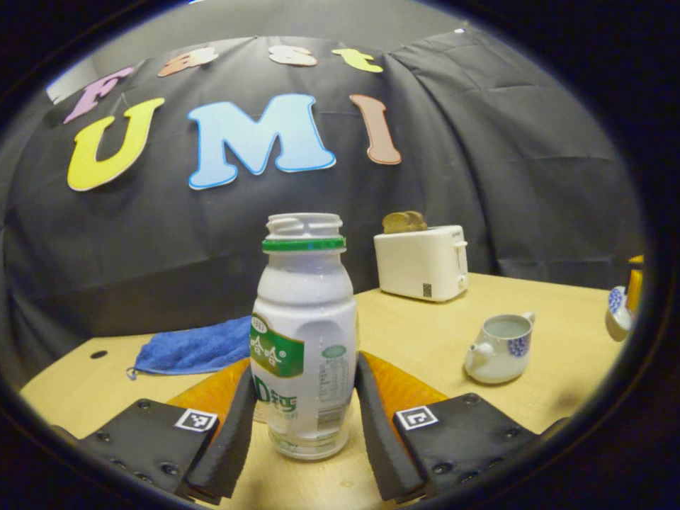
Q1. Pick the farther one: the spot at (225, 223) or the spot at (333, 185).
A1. the spot at (333, 185)

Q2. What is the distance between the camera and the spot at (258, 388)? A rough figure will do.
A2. ~0.10 metres

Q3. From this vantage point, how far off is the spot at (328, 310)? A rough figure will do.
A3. ~0.09 metres

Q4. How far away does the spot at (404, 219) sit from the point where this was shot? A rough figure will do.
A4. ~0.53 metres

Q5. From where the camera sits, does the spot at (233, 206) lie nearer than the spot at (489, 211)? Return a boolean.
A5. true

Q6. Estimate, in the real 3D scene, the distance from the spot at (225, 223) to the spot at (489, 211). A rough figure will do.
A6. ~0.87 metres

